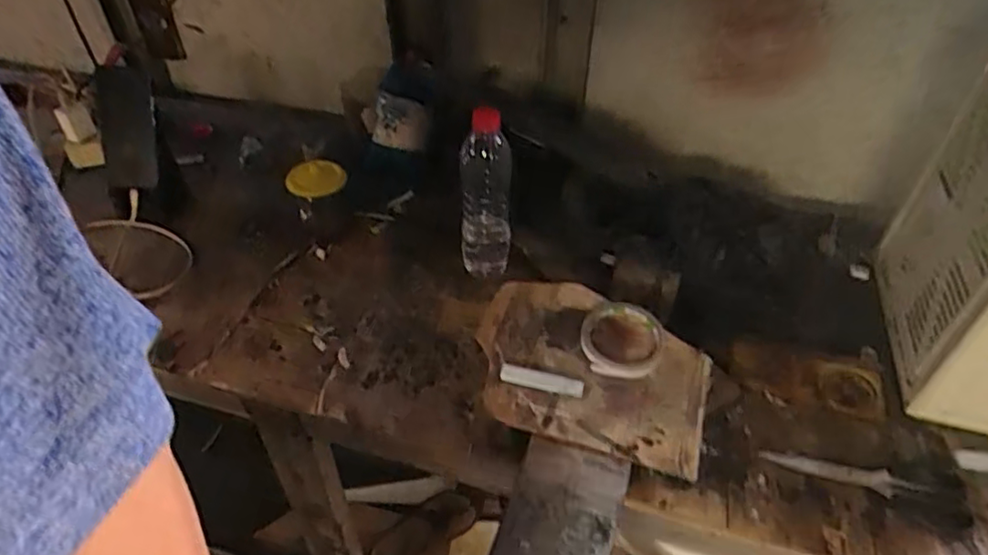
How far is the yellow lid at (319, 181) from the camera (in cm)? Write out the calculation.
Edges: (285, 185), (346, 172)
True span ≈ 7.8 cm
Span in pixels = √((346 − 285)² + (185 − 172)²) = 62 px
Focal length ≈ 640 px
Distance = focal length × true span ÷ span in pixels = 640 × 7.8 ÷ 62 = 80.5 cm
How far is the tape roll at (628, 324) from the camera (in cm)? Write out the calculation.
Edges: (579, 340), (662, 340)
True span ≈ 8.6 cm
Span in pixels = 662 − 579 = 83 px
Distance = focal length × true span ÷ span in pixels = 640 × 8.6 ÷ 83 = 66.3 cm
